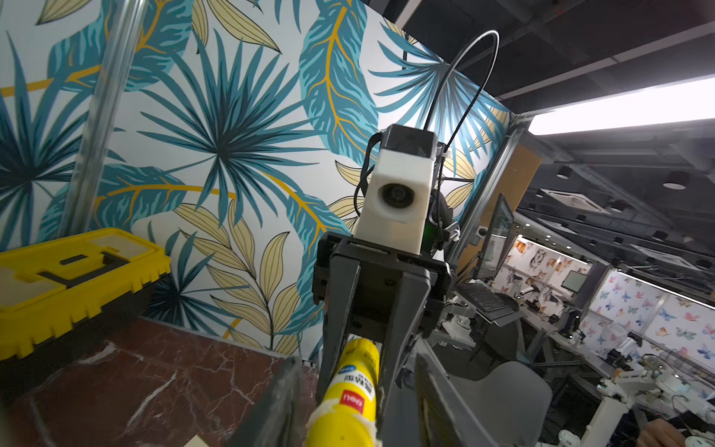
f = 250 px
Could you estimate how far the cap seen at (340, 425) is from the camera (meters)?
It's about 0.093 meters away.
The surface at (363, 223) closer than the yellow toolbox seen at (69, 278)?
yes
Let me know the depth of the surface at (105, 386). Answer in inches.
Estimated at 19.3 inches.
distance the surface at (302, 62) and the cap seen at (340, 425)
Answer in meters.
I'd say 0.735 meters.
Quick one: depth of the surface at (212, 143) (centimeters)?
About 66.1 centimeters from the camera.
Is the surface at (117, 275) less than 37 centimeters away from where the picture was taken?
no
